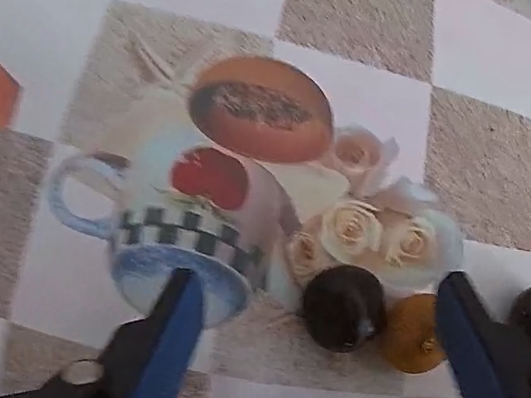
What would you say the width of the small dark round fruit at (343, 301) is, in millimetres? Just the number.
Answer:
25
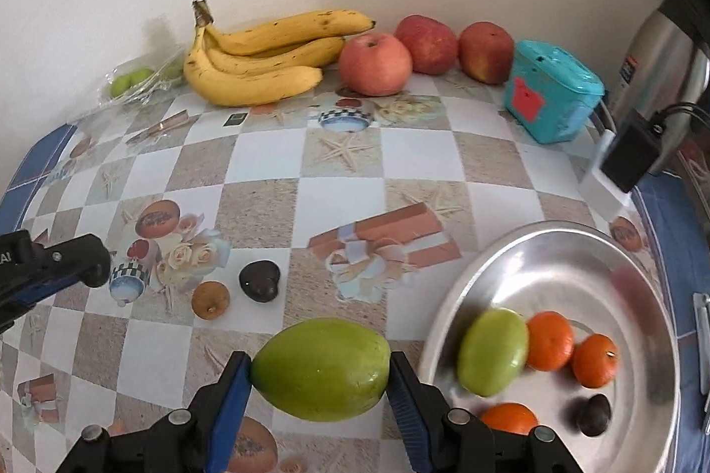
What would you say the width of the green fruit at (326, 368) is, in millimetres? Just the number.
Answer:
48
